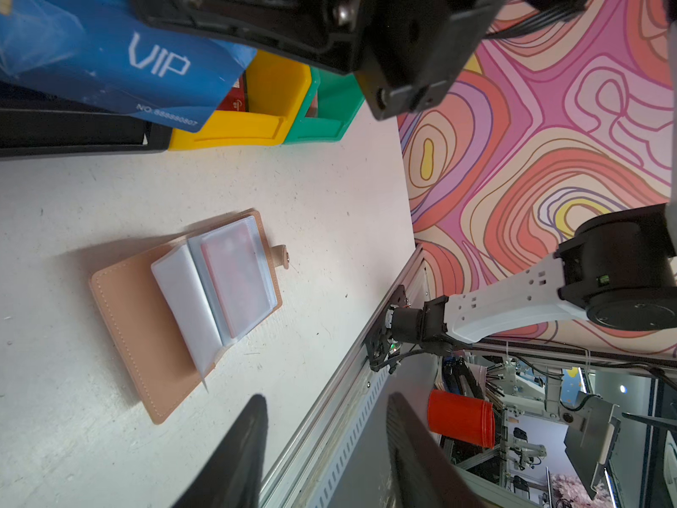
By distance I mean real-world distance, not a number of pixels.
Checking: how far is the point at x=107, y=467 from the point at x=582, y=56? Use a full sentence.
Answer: In the real scene, the point at x=107, y=467 and the point at x=582, y=56 are separated by 84.5cm, point to point.
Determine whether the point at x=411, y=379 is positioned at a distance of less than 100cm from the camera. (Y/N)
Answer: Y
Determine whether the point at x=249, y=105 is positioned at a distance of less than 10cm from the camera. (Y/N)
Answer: N
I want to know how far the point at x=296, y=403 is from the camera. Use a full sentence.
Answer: By my estimate, the point at x=296, y=403 is 34.4cm from the camera.
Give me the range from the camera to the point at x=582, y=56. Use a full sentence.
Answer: The range from the camera to the point at x=582, y=56 is 54.0cm.
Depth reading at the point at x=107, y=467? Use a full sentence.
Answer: Measured from the camera, the point at x=107, y=467 is 18.2cm away.
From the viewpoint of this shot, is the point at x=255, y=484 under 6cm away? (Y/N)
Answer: N
